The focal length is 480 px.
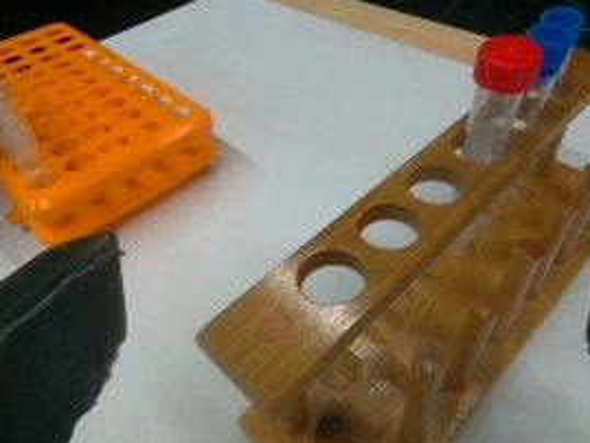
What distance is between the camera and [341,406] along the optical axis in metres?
0.196

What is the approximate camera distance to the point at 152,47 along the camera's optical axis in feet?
1.627

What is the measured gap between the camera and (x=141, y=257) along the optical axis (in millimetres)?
288

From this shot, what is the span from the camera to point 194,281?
0.270m

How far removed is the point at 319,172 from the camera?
328 mm

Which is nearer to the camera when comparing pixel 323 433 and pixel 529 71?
pixel 529 71

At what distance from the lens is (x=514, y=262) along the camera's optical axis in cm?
17.3

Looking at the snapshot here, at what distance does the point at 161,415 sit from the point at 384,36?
437mm

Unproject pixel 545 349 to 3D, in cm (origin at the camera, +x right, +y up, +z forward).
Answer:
(11.7, -6.0, 22.0)

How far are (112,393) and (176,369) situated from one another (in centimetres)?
3.1

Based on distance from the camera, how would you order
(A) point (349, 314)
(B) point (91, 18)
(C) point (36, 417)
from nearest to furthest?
1. (C) point (36, 417)
2. (A) point (349, 314)
3. (B) point (91, 18)

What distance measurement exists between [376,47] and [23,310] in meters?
0.440

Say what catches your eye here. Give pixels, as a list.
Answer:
- wooden rack (413, 279)

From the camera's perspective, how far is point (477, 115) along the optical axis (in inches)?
6.97

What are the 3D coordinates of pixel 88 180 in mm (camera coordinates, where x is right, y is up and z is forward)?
(-115, 23, 269)

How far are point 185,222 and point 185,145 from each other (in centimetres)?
4.8

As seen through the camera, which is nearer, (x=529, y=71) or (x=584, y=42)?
(x=529, y=71)

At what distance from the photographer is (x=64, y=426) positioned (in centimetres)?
7.1
